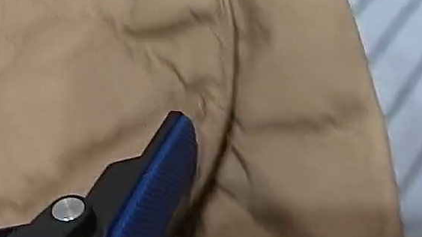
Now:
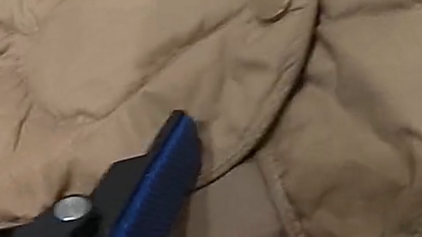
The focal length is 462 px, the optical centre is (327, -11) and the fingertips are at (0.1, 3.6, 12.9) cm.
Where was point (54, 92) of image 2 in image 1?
out of view
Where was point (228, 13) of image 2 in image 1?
[144, 117]
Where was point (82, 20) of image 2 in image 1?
[4, 104]
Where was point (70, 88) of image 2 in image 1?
out of view
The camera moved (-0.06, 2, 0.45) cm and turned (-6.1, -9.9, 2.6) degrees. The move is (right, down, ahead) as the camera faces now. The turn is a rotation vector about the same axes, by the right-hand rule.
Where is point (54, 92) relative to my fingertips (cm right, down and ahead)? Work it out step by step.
Match in image 1: out of view, so can't triangulate
Estimated depth ≈ 13.6 cm
Right of the camera ≈ -9.4 cm
Down from the camera ≈ 3.5 cm
Offset = (right, down, depth) - fingertips = (-9.4, 3.5, 13.6) - (0.1, 3.6, 12.9) = (-9.5, -0.1, 0.7) cm
Would closing now pinch that exact spot? no
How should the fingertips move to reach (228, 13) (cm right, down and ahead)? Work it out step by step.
Match in image 1: (144, 117)
Lens distortion: too large to triangulate
Estimated depth ≈ 13.9 cm
Right of the camera = (x - centre x) · depth / focal length = (228 - 327) · 13.9 / 462 = -3.0 cm
Down from the camera = (y - centre y) · depth / focal length = (13 - (-11)) · 13.9 / 462 = 0.7 cm
Offset = (right, down, depth) - fingertips = (-3.0, 0.7, 13.9) - (0.1, 3.6, 12.9) = (-3.1, -2.9, 1.0) cm
Would closing now pinch that exact spot? no
